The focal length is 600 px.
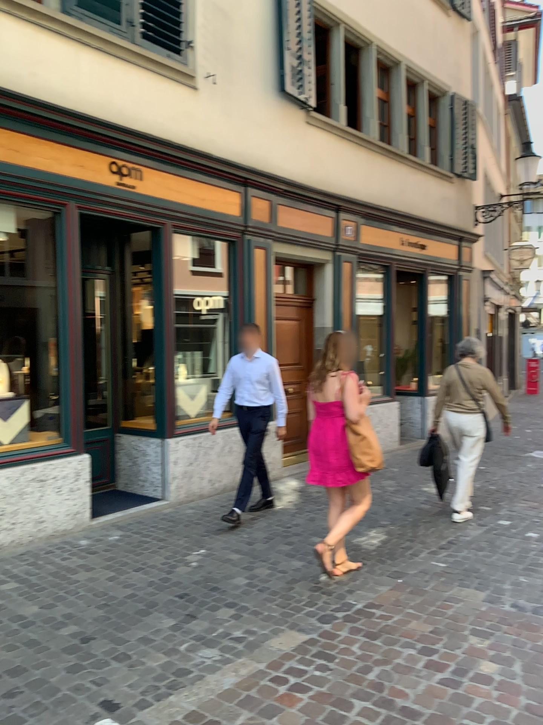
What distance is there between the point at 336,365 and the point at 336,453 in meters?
0.59

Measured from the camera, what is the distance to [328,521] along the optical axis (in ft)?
14.1

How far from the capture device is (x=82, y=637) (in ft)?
10.8

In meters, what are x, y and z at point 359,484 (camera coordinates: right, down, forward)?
(0.59, 0.85, 4.15)

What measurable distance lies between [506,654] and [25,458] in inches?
148

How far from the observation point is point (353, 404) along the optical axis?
404 centimetres

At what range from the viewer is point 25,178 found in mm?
4668

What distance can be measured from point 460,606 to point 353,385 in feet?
4.89

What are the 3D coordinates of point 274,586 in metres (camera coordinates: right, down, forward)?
(0.01, 1.48, 3.98)

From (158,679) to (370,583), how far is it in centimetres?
163

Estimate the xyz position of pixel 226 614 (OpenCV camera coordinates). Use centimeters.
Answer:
(-27, 150, 357)

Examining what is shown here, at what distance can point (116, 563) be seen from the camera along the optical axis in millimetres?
4336

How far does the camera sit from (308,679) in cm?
285

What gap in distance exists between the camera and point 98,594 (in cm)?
382

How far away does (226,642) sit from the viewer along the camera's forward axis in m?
3.23

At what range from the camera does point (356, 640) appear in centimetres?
322
